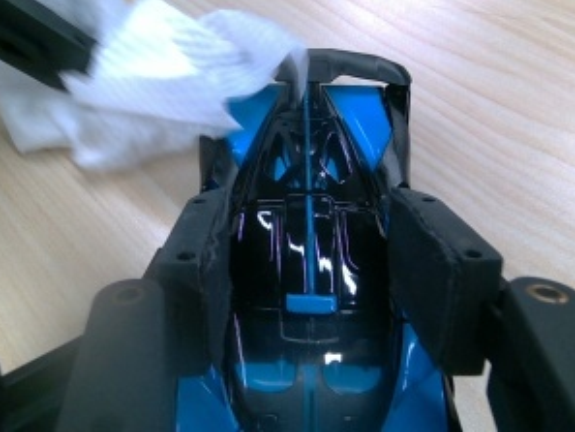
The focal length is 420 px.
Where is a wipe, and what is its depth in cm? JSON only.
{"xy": [177, 62], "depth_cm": 12.9}
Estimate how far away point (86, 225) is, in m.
0.145
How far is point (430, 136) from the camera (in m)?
0.165
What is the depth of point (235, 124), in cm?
11.9
